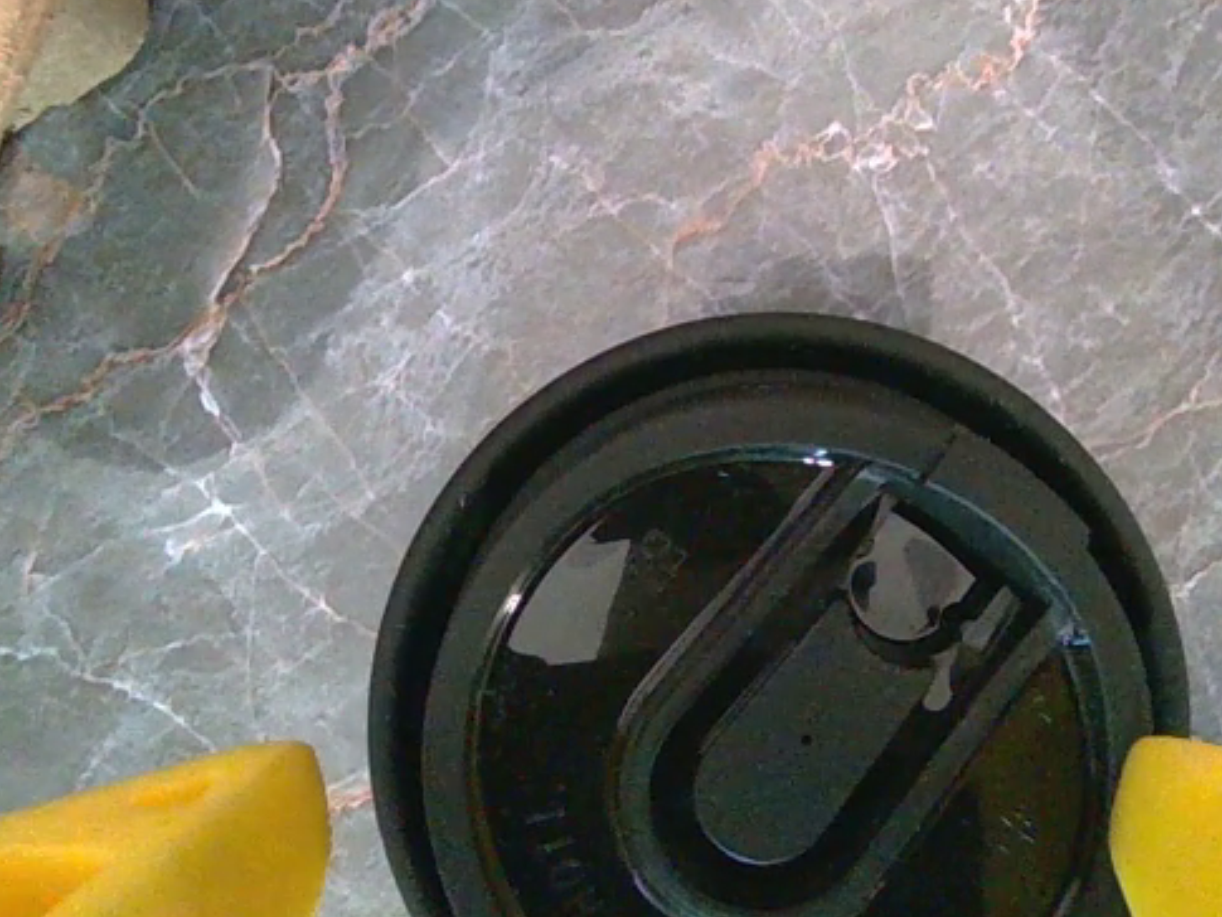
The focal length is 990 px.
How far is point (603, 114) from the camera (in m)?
0.123
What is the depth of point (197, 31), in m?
0.127
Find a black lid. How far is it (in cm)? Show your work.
Position in the image: (777, 643)
Edge pixels: (374, 671), (1182, 671)
Span in pixels = 1182 - 374 = 808 px
Real span ~ 8.8 cm
Depth = focal length * real span / span in pixels = 990 * 8.8 / 808 = 10.8 cm
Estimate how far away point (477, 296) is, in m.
0.126
